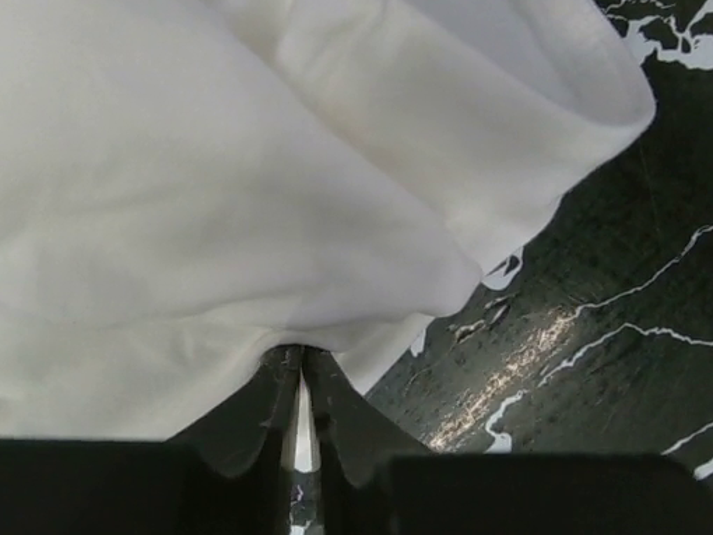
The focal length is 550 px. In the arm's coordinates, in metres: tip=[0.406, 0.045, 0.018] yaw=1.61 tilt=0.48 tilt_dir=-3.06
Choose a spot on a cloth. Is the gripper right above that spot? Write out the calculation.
Cloth: at (147, 171)
Where the gripper would land: (300, 355)
Error right in the image: about -0.037 m
Error up in the image: about 0.050 m
Image right, in the arm's axes = (cos(yaw), sin(yaw)) = (cos(1.61), sin(1.61)) = (-0.039, 0.999)
Image up, in the arm's axes = (-sin(yaw), cos(yaw)) = (-0.999, -0.039)
Move = error right * image right + error up * image up = -0.037 * (-0.039, 0.999) + 0.050 * (-0.999, -0.039) = (-0.049, -0.039) m
Goal = tip + move = (0.406, 0.045) + (-0.049, -0.039) = (0.357, 0.006) m
Length of the move = sqrt((-0.049)^2 + (-0.039)^2) = 0.063 m
Lined up (within 0.02 m)? 0.063 >= 0.02, so no
